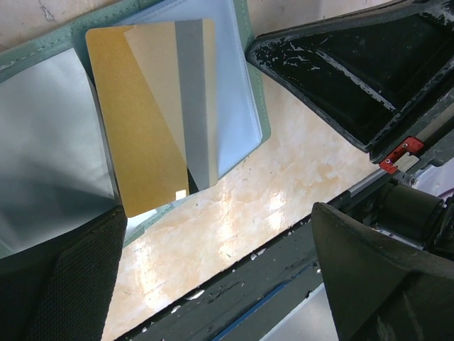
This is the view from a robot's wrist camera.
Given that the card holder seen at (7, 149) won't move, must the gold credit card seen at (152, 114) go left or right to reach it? left
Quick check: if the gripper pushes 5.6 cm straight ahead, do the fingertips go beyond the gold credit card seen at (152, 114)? yep
